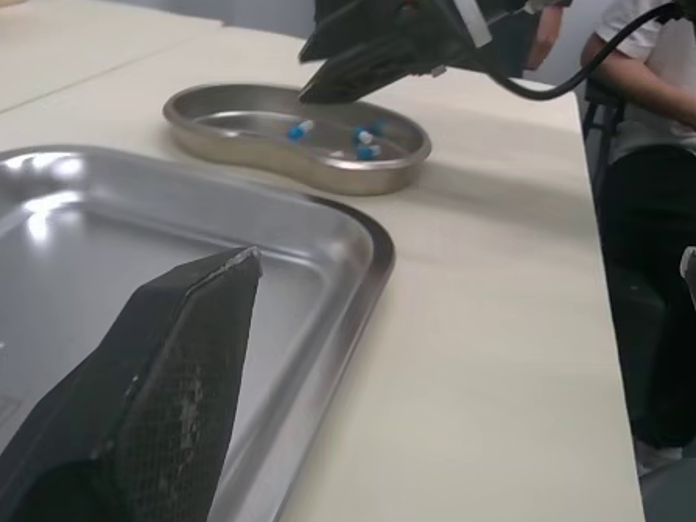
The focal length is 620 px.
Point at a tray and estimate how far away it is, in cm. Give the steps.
Position in the image: (223, 137)
Edge pixels: (164, 113), (422, 161)
Apparent span = √((422 - 164)² + (161 - 113)²) = 262 px
Actual span ≈ 16.2 cm
Distance from the camera = focal length × actual span / apparent span = 620 × 16.2 / 262 = 38.3 cm
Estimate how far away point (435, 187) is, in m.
0.394
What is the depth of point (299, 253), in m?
0.299
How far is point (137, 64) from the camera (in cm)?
52.3
